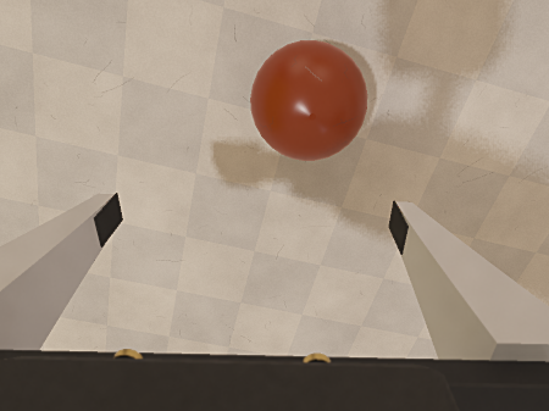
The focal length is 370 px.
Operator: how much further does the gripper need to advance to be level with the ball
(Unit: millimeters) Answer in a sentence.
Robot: The axial distance from the jaws to the ball is 31 millimeters.
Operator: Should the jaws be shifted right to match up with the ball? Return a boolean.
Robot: true
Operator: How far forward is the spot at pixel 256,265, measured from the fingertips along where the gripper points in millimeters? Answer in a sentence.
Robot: The remaining forward travel before the fingers are even with the spot at pixel 256,265 is 83 millimeters.
